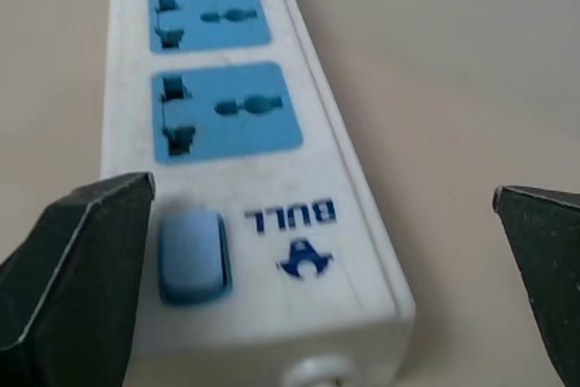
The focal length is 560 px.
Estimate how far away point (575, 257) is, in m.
0.078
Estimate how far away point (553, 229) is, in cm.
8.3
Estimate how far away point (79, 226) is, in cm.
7.1
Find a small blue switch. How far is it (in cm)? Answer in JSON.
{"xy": [195, 269], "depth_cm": 9.6}
